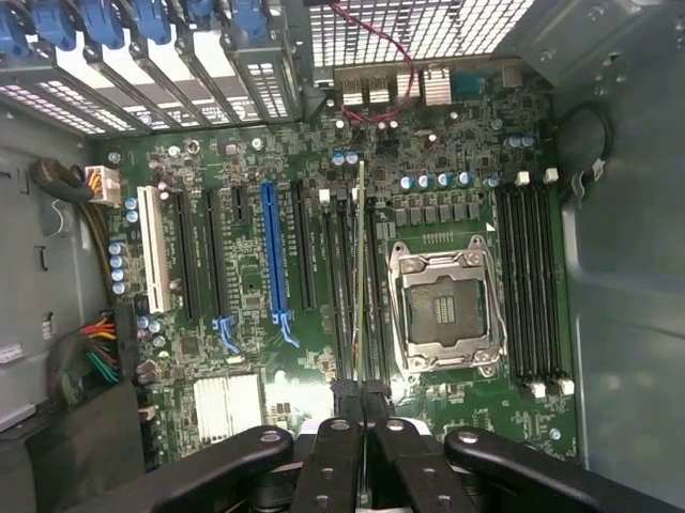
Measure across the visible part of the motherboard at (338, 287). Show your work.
Physical size ≈ 30.8 cm
Endpoints: (134, 307), (563, 265)
Size in the image = √((563 - 134)² + (307 - 265)²) = 431 px
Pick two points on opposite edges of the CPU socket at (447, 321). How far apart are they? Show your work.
Physical size ≈ 8.3 cm
Endpoints: (442, 253), (451, 368)
Size in the image = √((451 - 442)² + (368 - 253)²) = 115 px
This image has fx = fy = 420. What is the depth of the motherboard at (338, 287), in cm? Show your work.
Depth = focal length · physical size / size in the image = 420 · 30.8 / 431 = 30.0 cm
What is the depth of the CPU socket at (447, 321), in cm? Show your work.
Depth = focal length · physical size / size in the image = 420 · 8.3 / 115 = 30.3 cm
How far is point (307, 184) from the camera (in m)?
0.299
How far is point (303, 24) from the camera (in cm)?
20.8
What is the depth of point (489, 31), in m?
0.234
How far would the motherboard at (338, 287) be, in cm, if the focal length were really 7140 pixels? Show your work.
Depth = focal length · physical size / size in the image = 7140 · 30.8 / 431 = 510.2 cm
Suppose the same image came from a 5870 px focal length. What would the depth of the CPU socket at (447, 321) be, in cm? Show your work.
Depth = focal length · physical size / size in the image = 5870 · 8.3 / 115 = 423.7 cm
